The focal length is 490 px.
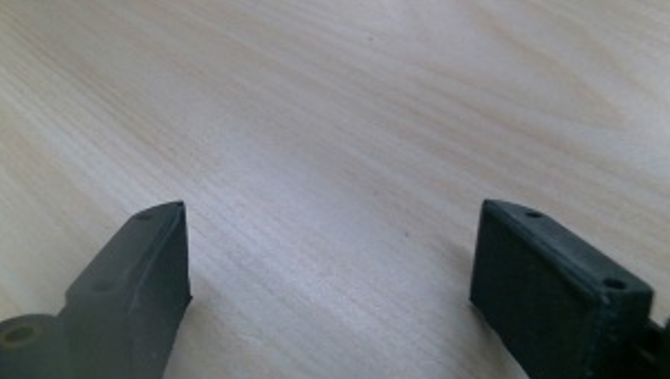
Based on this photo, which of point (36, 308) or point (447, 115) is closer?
point (36, 308)

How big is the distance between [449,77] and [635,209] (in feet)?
0.187

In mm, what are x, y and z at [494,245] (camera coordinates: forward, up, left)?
(88, -10, -28)

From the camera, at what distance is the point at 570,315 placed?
72 mm

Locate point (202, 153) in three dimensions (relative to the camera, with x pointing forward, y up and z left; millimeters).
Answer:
(127, 10, 35)

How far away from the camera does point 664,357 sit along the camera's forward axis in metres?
0.064

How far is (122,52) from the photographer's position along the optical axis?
0.146 m

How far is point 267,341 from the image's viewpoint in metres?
0.103

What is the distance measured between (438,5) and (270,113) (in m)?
0.066

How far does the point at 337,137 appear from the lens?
131 millimetres

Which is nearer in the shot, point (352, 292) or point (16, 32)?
point (352, 292)

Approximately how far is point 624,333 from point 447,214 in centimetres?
5.5

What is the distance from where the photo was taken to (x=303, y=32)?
15.0cm

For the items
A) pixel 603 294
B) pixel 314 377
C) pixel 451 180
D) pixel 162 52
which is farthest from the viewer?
pixel 162 52

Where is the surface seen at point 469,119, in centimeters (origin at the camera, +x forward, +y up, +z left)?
(13.5, 1.8, -3.5)

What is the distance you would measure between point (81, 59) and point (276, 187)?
78mm

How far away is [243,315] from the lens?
106mm

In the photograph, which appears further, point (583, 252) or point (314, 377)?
point (314, 377)

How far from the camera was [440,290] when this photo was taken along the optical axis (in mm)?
110

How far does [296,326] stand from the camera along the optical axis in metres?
0.105

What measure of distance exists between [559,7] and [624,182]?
0.063 meters

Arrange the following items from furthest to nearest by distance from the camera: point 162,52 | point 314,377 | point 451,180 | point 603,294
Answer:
point 162,52 → point 451,180 → point 314,377 → point 603,294

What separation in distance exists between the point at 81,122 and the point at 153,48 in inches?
1.28
